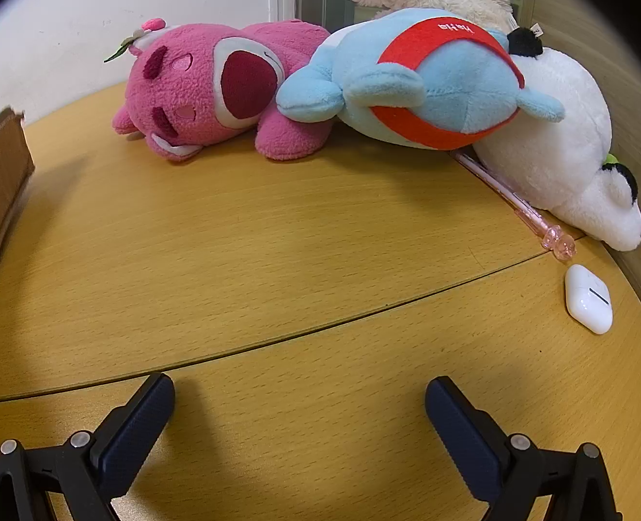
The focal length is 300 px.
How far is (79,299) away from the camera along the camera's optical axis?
0.127 m

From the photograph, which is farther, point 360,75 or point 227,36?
point 227,36

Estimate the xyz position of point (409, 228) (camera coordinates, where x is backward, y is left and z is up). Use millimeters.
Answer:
(-177, -54, 20)

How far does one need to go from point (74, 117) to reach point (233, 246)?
0.548 metres

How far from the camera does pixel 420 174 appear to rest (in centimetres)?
22.1

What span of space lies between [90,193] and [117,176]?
0.093 ft

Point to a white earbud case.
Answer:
[588, 304]

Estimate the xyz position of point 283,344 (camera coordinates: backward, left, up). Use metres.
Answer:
(-0.122, 0.016, -0.036)

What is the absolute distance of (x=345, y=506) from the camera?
0.259ft

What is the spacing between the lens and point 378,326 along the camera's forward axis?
0.130m

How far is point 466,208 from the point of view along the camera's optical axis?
0.198 meters

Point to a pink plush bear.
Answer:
(219,93)

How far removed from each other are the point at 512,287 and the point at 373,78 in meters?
0.137

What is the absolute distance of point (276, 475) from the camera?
0.086 metres

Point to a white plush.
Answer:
[573,156]

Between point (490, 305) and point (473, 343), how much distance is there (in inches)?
1.13

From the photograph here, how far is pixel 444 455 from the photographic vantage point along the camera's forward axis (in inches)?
3.63

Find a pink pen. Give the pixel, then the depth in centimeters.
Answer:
[515,199], 20.0 centimeters

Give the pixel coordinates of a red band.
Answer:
(403, 51)

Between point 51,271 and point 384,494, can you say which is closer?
point 384,494

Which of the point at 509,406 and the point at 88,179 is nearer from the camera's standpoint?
the point at 509,406

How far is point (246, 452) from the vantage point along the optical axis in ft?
0.296
